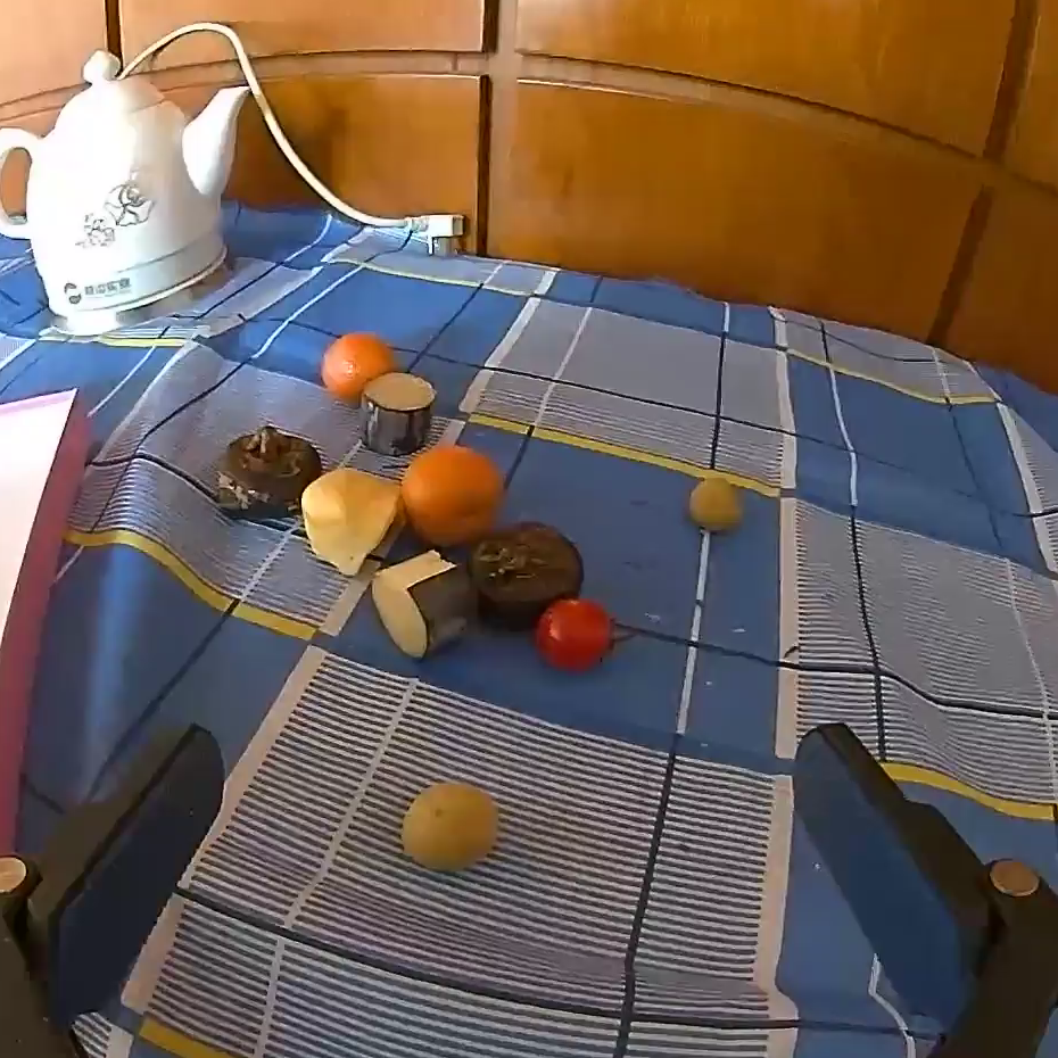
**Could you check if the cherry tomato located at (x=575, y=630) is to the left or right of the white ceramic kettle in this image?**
right

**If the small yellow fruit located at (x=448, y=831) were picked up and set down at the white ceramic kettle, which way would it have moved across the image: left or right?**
left

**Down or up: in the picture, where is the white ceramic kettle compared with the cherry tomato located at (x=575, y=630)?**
up

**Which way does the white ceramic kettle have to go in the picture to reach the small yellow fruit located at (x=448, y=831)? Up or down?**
down

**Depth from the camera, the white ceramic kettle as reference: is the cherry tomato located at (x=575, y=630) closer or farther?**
closer

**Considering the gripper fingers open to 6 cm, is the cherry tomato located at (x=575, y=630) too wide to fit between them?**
no

